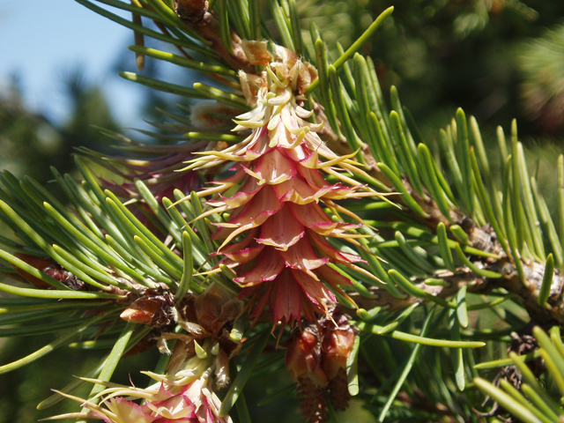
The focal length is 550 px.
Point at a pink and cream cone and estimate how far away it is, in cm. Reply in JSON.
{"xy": [282, 197], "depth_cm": 7.0}
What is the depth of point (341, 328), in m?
0.084
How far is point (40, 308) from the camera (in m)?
0.078
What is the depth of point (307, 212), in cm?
7.3
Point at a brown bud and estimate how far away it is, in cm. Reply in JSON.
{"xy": [336, 344], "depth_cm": 8.3}
